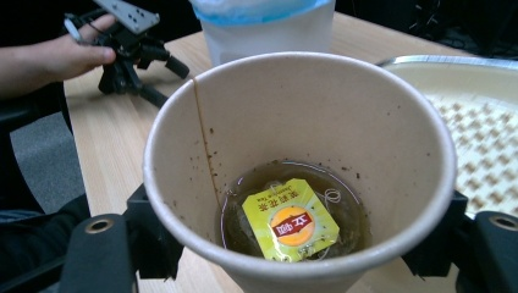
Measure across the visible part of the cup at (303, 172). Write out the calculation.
Real size ~ 7.5 cm
Edges: (144, 172), (455, 172)
Size in the image = 455 - 144 = 311 px
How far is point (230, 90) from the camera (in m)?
0.104
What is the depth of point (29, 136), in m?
1.529
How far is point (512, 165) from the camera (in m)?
0.154
